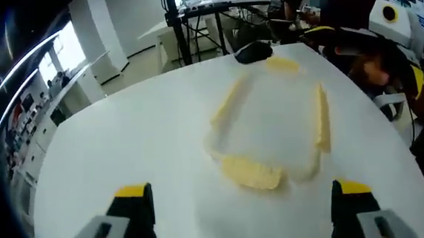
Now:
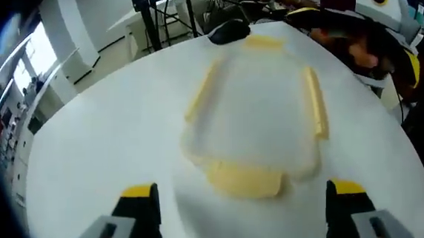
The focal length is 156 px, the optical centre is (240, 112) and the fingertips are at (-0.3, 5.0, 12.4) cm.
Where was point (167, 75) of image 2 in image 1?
[196, 87]
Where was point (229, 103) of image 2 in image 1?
[248, 113]
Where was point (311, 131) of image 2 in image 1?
[314, 140]
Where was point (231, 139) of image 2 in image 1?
[247, 142]
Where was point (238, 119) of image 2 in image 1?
[255, 126]
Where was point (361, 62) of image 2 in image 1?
[374, 79]
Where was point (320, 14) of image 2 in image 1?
[335, 33]
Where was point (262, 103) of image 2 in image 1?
[276, 114]
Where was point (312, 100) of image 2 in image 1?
[318, 114]
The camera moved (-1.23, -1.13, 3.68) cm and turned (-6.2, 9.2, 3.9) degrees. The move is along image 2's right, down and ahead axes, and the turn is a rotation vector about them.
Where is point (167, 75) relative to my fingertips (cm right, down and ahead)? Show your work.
Match in image 1: (196, 87)
Lens distortion: small
With the camera's turn undone = (196, 87) rotated by (6.2, -9.2, -3.9) degrees = (164, 71)
Parallax in y = 71 - 75 = -4 px, too small to triangulate
Estimated depth ≈ 25.5 cm
Right of the camera ≈ -13.2 cm
Down from the camera ≈ -6.7 cm
From the fingertips = (right, down, depth) - fingertips = (-13.2, -6.7, 25.5) - (-0.3, 5.0, 12.4) = (-12.9, -11.7, 13.1) cm
Between the fingers? no
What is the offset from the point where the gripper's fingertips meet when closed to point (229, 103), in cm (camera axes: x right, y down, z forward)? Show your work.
Match in image 1: (248, 113)
Lens distortion: small
With the camera's turn undone = (248, 113) rotated by (6.2, -9.2, -3.9) degrees = (222, 96)
Parallax in x = 222 - 229 = -7 px, too small to triangulate
Estimated depth ≈ 19.8 cm
Right of the camera = (x - centre x) * depth / focal length = (229 - 240) * 19.8 / 156 = -1.4 cm
Down from the camera = (y - centre y) * depth / focal length = (103 - 112) * 19.8 / 156 = -1.1 cm
From the fingertips = (right, down, depth) - fingertips = (-1.4, -1.1, 19.8) - (-0.3, 5.0, 12.4) = (-1.1, -6.1, 7.4) cm
Between the fingers? no
